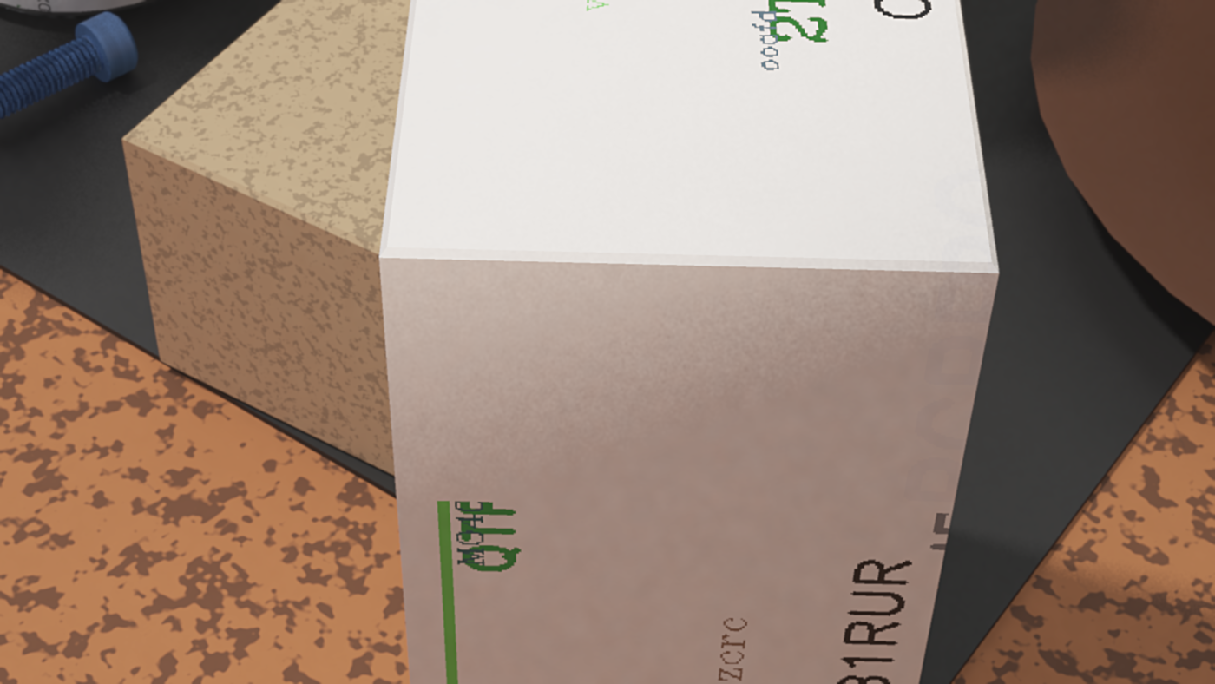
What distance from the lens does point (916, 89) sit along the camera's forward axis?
10.52 inches

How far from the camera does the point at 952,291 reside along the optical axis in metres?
0.250

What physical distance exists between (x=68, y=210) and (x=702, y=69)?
0.199 metres

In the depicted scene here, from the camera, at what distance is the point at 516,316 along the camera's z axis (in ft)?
0.832

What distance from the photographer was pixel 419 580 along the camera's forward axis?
28.7 centimetres

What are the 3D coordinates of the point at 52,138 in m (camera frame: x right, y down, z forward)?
(-0.107, -0.039, 0.447)

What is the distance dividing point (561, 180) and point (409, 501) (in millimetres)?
46

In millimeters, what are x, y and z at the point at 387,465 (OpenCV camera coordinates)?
(-37, 21, 387)

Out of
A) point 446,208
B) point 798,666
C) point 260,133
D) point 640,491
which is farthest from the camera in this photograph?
point 260,133

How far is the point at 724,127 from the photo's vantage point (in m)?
0.262

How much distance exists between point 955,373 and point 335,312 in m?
0.136

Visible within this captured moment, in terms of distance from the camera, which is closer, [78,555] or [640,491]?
[640,491]

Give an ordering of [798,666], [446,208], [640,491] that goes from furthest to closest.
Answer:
[798,666] → [640,491] → [446,208]

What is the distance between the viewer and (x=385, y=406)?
0.376m

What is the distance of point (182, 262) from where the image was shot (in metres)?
0.382

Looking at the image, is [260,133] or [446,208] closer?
[446,208]

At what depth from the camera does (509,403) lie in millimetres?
264

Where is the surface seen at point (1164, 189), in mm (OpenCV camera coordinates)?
(102, -28, 424)

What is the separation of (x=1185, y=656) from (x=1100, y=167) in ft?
0.326

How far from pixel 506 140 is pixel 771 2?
4.0 cm

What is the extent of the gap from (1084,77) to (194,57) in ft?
0.577

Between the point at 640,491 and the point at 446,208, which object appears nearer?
the point at 446,208

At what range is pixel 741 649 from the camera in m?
0.296
